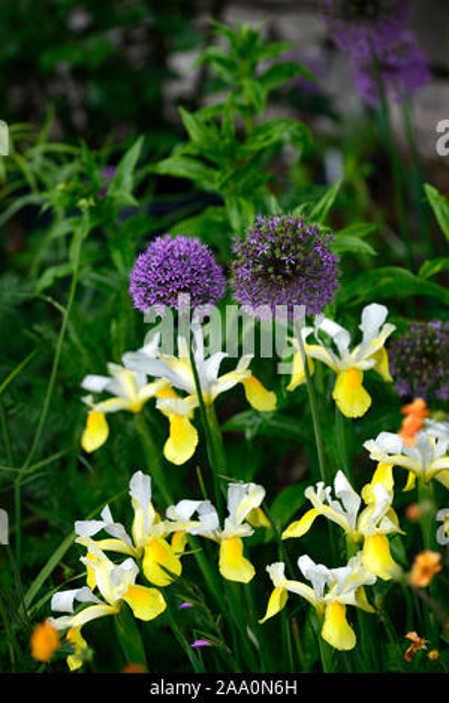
Width-wise, the allium flower globe at (283, 266) comes in at three inches.
The distance separating the iris flower at (186, 385) and the yellow petal at (350, 394) is roughly five inches.
The width across the yellow petal at (350, 394) works out to one inch.
A gripper closing on the iris flower at (186, 385) needs an opening of about four inches.
